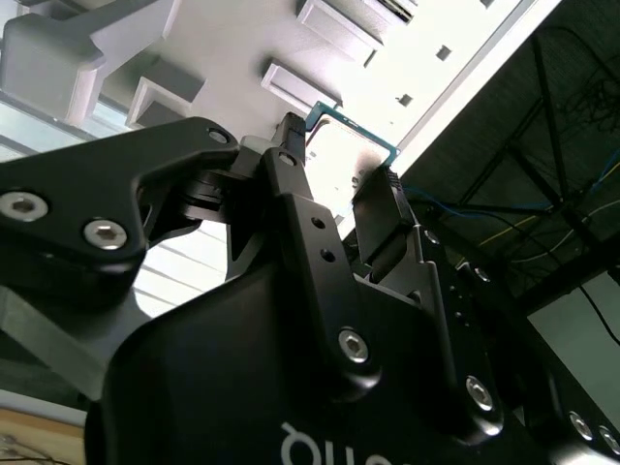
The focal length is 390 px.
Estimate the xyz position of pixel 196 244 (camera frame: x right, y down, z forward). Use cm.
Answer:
(-11.0, 1.3, 37.9)

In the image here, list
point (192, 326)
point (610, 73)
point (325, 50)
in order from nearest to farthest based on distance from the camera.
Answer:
point (192, 326), point (325, 50), point (610, 73)

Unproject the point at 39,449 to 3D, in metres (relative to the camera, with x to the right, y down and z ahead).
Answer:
(-0.678, 0.550, 0.958)

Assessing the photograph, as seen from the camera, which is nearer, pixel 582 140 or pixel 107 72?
pixel 107 72

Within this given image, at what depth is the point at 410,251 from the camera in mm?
120

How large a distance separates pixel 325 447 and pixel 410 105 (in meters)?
0.275

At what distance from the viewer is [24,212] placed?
0.061 meters

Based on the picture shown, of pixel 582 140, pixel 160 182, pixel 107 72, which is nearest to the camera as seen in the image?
pixel 160 182

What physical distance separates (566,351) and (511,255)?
0.444m

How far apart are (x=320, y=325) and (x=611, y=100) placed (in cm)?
145.0

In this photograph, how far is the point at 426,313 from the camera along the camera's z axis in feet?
0.308

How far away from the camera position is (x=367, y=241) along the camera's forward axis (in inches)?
5.68

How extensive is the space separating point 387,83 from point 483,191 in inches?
45.56

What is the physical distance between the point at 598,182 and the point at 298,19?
1.425 m

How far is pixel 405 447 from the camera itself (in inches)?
2.54

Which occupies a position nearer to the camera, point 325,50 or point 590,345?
point 325,50

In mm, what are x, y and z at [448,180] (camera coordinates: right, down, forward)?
(473, -171, 1295)

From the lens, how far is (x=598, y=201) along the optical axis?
1352mm

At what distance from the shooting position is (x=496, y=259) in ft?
4.947

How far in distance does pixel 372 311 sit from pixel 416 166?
1244 millimetres

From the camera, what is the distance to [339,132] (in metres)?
0.145

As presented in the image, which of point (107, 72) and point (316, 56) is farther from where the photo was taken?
point (316, 56)

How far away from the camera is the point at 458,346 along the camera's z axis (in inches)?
3.22
